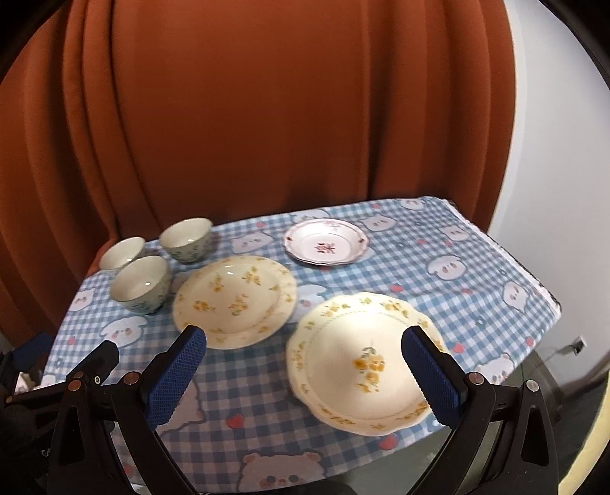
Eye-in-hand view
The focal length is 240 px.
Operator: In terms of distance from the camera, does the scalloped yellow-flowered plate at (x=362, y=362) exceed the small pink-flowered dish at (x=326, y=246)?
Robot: No.
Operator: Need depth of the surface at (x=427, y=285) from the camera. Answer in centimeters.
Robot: 40.8
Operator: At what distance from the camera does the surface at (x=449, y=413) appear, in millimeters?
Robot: 58
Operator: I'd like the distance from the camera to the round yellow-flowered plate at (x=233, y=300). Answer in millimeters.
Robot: 388
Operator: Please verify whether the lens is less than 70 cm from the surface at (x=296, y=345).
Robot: Yes.
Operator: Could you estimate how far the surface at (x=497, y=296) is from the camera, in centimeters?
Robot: 36.3
